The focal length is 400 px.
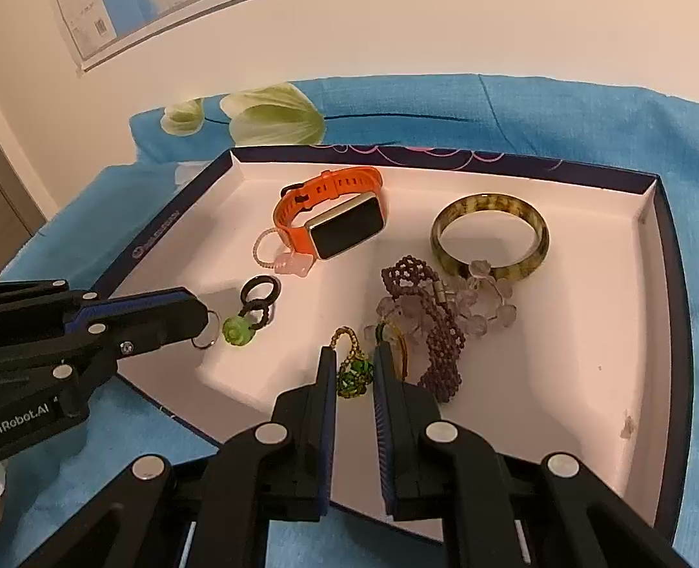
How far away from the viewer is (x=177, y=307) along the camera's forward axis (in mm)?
152

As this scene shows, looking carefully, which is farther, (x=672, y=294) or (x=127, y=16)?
(x=127, y=16)

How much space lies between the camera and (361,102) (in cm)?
29.3

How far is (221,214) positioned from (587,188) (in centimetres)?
24.3

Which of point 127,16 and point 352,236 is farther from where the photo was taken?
point 127,16

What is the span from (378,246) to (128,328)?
0.134m

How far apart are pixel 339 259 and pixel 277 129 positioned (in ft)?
0.649

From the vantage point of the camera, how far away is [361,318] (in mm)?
185

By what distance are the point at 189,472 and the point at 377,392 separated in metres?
0.053

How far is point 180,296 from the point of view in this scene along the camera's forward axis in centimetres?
15.8

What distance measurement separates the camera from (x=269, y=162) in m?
0.281

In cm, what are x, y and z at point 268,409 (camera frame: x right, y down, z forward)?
(-3.5, 5.5, 16.4)

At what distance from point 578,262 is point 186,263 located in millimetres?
234

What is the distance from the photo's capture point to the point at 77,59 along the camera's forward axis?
17.37 inches

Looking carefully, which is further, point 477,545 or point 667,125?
point 667,125

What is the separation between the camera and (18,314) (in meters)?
0.125

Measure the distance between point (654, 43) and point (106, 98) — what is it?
26.56 inches

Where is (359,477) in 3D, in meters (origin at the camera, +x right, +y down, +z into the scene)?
(0.004, 0.072, 0.135)

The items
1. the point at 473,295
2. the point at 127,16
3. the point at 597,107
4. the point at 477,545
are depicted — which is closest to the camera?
the point at 477,545

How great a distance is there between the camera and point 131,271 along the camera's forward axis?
0.765 ft

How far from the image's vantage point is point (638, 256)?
163 mm

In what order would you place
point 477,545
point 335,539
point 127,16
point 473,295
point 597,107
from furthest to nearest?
point 127,16 > point 597,107 > point 473,295 > point 335,539 > point 477,545

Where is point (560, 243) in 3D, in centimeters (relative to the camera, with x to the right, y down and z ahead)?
(10.8, -2.0, 18.2)
